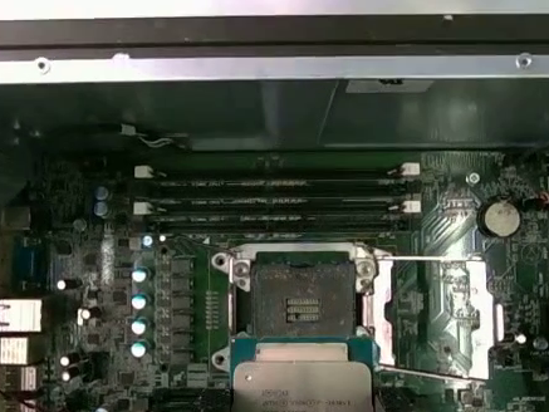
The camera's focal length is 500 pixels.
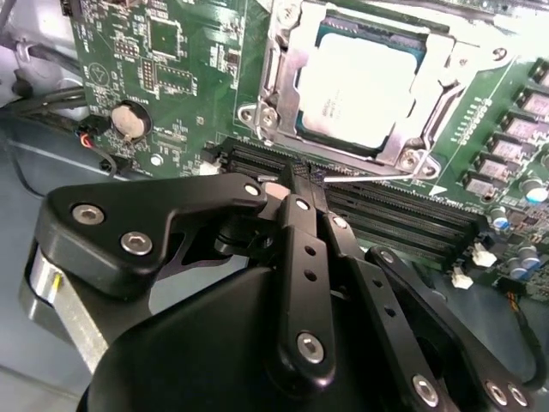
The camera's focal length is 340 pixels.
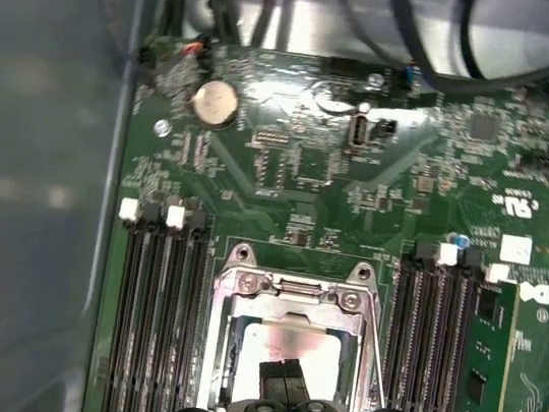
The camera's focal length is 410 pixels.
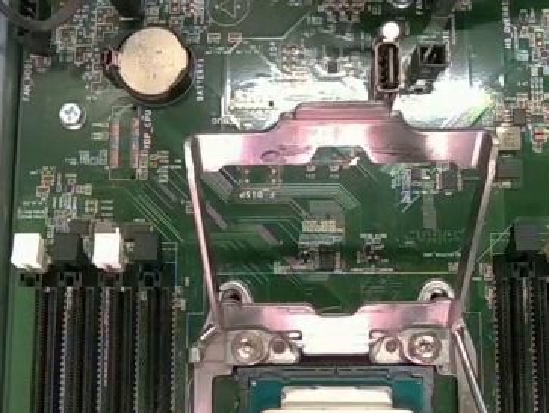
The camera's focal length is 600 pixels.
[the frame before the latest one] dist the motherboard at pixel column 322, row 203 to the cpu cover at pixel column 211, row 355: 8.6 cm
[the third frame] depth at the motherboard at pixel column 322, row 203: 18.7 cm
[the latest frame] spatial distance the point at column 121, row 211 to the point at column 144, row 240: 2.3 cm
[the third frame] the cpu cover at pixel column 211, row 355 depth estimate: 18.1 cm
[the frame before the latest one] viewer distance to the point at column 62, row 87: 13.6 cm
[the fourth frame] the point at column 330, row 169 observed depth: 16.9 cm
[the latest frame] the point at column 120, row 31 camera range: 17.8 cm
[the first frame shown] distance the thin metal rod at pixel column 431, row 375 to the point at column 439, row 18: 20.4 cm
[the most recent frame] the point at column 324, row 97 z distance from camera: 17.2 cm
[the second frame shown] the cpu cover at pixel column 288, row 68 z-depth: 14.6 cm
